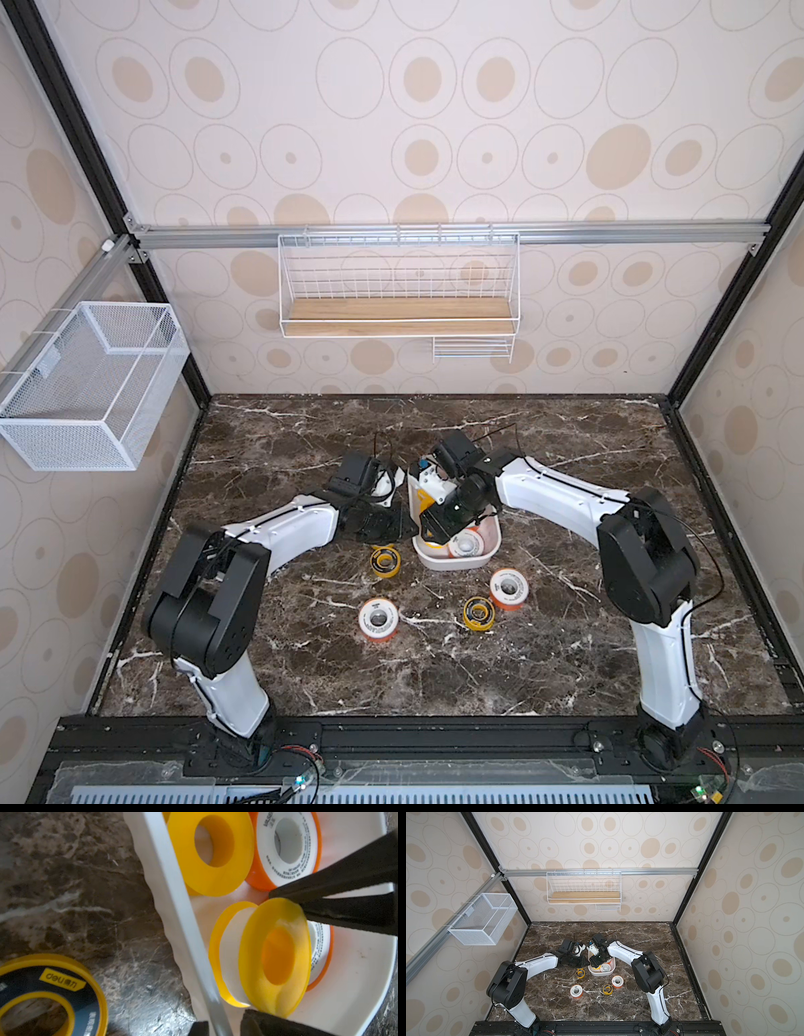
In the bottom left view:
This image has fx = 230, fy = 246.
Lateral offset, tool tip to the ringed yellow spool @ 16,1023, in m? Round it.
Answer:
0.09 m left, roughly.
